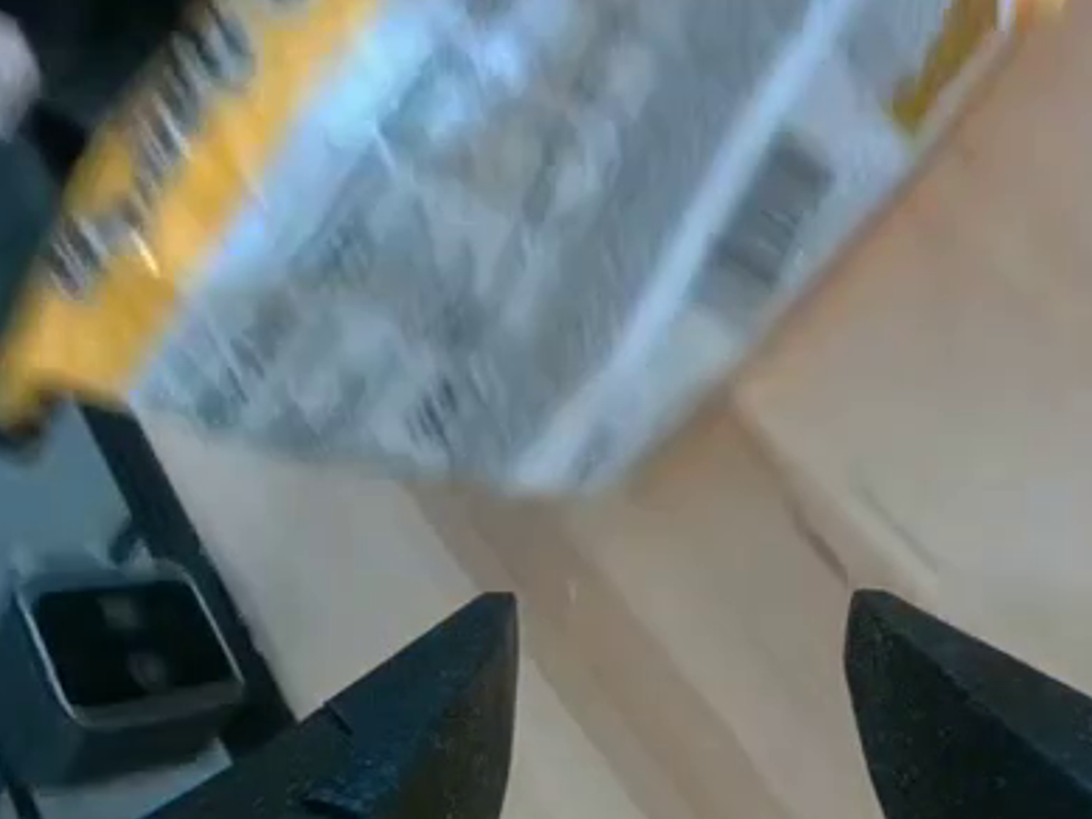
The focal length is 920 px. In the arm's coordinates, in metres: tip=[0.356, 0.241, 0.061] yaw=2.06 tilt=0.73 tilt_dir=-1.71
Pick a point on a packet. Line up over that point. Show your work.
Packet: pixel (512, 239)
Spot straight below the gripper: (879, 608)
Error right in the picture ≈ -0.023 m
Error up in the picture ≈ 0.052 m
Picture right, in the arm's axes = (cos(yaw), sin(yaw)) = (cos(2.06), sin(2.06)) = (-0.470, 0.883)
Picture up, in the arm's axes = (-sin(yaw), cos(yaw)) = (-0.883, -0.470)
Move = error right · picture right + error up · picture up = -0.023 · (-0.470, 0.883) + 0.052 · (-0.883, -0.470) = (-0.035, -0.045) m
Goal = tip + move = (0.356, 0.241) + (-0.035, -0.045) = (0.321, 0.196) m
Distance to move = √((-0.035)² + (-0.045)²) = 0.057 m
Already lined up (within 0.02 m)? 0.057 ≥ 0.02, so no
